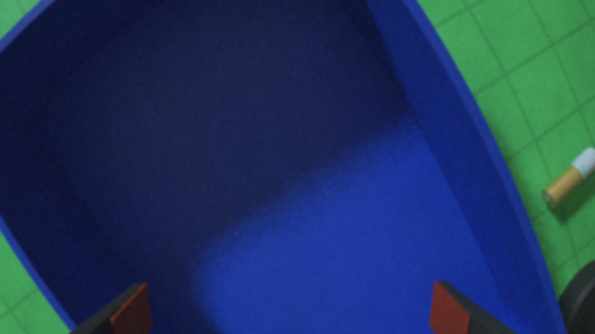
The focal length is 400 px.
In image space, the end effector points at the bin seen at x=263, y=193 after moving up.
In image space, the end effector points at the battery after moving up.
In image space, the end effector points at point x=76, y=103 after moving up.
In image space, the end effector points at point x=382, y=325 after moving down.
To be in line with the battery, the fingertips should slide 7 in to the right.
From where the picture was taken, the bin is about 9 in away.
